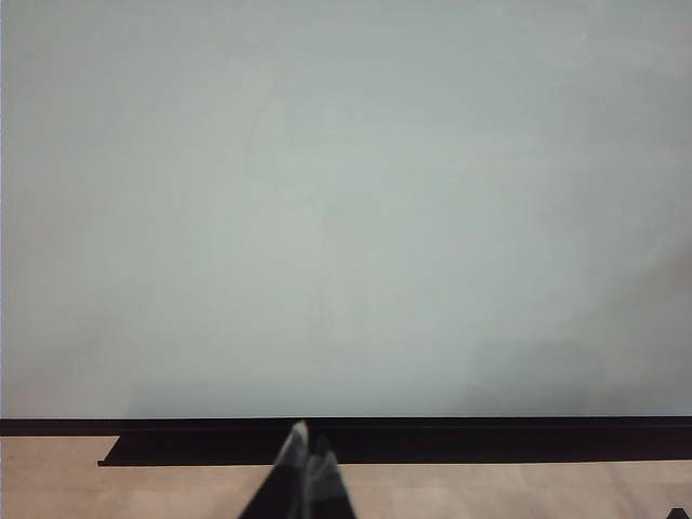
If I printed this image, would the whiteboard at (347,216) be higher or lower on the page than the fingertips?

higher

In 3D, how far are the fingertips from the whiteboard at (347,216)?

25.7 cm

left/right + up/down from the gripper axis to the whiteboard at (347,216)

right by 0.2 cm, then down by 6.0 cm

